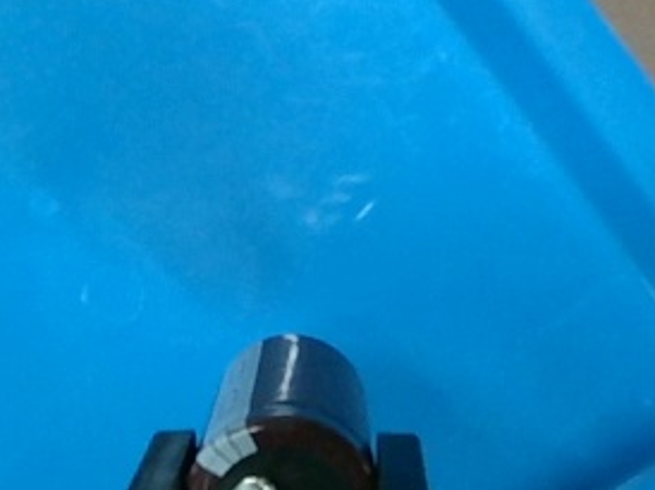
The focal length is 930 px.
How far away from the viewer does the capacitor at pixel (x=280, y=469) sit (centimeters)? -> roughly 14.2 cm
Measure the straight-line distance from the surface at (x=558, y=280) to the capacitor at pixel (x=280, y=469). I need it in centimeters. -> roughly 10.6 cm
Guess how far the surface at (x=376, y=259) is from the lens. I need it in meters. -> roughly 0.228 m
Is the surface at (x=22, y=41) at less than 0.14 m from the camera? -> no
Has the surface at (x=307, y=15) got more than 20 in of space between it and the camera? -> no
